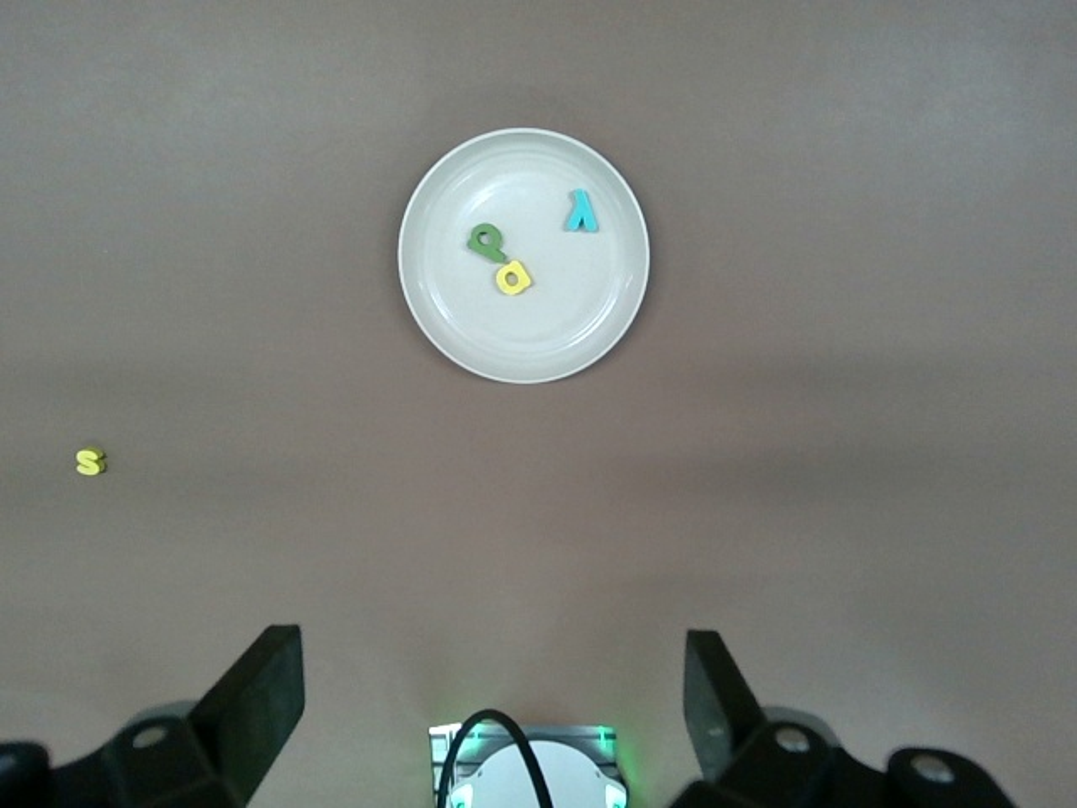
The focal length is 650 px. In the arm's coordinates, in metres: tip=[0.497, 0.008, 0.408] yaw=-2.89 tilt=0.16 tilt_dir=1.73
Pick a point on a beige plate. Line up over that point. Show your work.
Beige plate: at (539, 335)
Spot straight below the gripper: (531, 347)
Gap right in the image ≈ 0.007 m
Gap up in the image ≈ 0.008 m
Image right, in the arm's axes = (cos(yaw), sin(yaw)) = (cos(-2.89), sin(-2.89)) = (-0.969, -0.249)
Image up, in the arm's axes = (-sin(yaw), cos(yaw)) = (0.249, -0.969)
Move = gap right × image right + gap up × image up = 0.007 × (-0.969, -0.249) + 0.008 × (0.249, -0.969) = (-0.005, -0.009) m
New position = tip + move = (0.497, 0.008) + (-0.005, -0.009) = (0.492, -0.001) m
Distance to move = √((-0.005)² + (-0.009)²) = 0.010 m
Lined up already (within 0.02 m)? 0.010 < 0.02, so yes
